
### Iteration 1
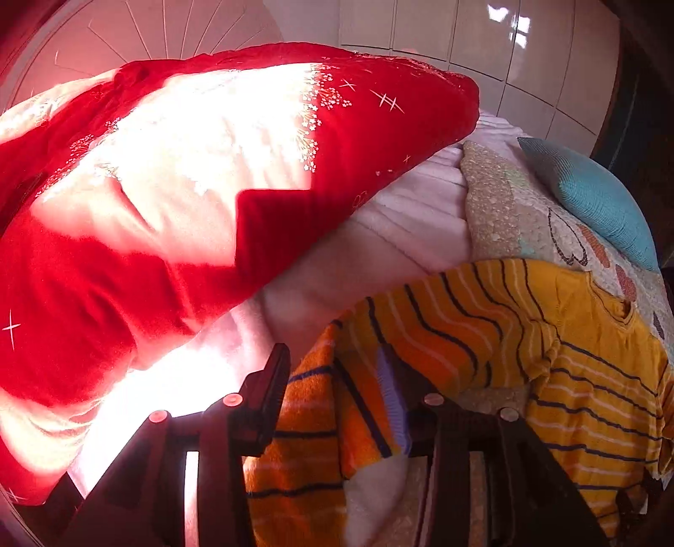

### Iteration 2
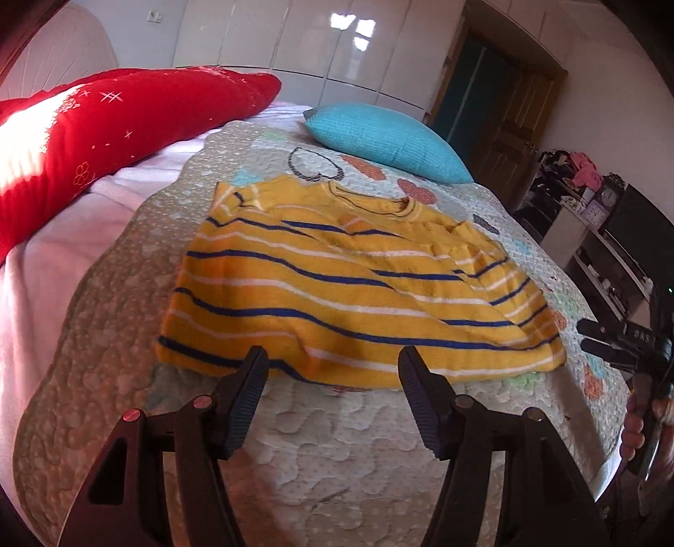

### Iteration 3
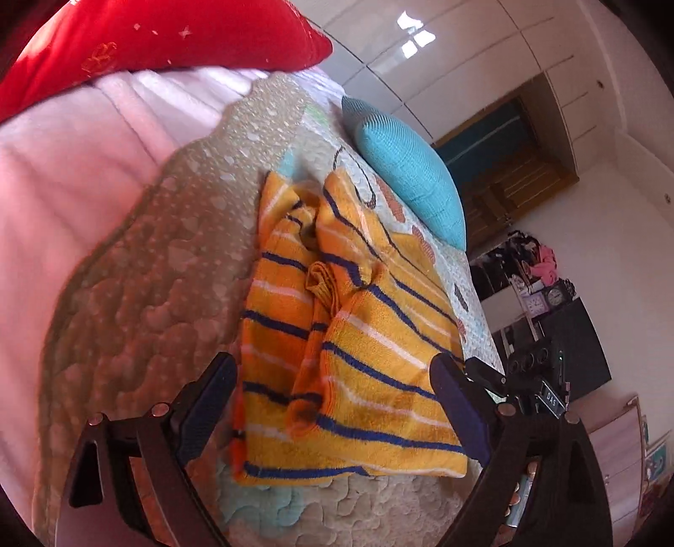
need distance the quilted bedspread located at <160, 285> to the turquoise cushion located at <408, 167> Looks like 0.500 meters.
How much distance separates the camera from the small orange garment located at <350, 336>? The depth is 0.130 meters.
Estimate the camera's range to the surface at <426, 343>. It's 0.172 meters away.
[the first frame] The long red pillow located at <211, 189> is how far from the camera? 0.151 meters.
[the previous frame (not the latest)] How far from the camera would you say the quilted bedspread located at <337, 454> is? Roughly 0.128 meters.
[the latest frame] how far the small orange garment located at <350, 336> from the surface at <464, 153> Estimated: 3.336 meters.
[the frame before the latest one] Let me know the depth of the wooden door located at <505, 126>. Somewhere near 1.992 meters.
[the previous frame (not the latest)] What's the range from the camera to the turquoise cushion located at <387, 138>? It's 0.498 meters away.
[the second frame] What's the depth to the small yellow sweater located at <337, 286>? Close to 0.182 meters.
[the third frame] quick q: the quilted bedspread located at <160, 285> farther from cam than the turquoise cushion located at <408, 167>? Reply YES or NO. NO
